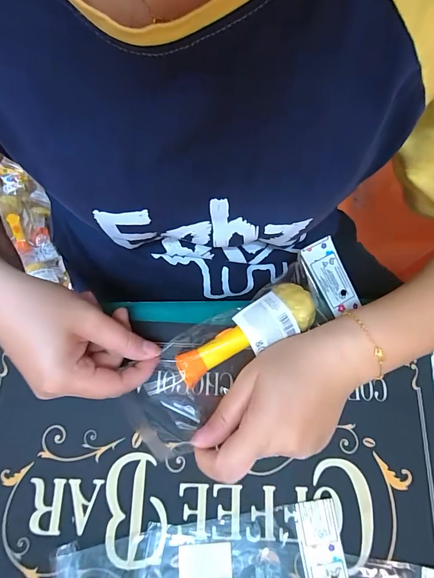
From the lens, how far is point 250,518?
0.867 ft

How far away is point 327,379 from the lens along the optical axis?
9.32 inches

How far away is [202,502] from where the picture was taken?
10.47 inches

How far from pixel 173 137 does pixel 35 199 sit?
2.294 feet

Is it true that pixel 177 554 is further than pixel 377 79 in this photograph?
Yes

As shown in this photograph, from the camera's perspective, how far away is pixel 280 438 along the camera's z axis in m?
0.215

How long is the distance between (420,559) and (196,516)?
0.575 feet

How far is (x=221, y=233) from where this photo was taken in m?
0.267

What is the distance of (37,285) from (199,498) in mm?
202

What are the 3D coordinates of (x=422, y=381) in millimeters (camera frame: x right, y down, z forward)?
(181, 82, 300)

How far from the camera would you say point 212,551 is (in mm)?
257

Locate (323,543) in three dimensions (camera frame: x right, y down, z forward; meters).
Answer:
(0.082, 0.195, 0.260)

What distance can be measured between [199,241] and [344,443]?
204 mm

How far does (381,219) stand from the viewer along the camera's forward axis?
581 millimetres

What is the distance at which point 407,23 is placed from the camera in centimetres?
16.8

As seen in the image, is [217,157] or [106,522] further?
[106,522]

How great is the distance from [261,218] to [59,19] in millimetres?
161

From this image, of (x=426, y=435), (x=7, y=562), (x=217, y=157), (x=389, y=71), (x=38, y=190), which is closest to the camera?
(x=389, y=71)

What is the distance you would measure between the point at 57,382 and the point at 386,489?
267 mm

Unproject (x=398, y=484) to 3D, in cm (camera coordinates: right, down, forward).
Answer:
(14.7, 15.9, 27.6)

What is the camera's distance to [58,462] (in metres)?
0.270

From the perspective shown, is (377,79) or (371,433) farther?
(371,433)

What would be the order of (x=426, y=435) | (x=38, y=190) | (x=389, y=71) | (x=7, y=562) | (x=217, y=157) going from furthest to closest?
1. (x=38, y=190)
2. (x=426, y=435)
3. (x=7, y=562)
4. (x=217, y=157)
5. (x=389, y=71)
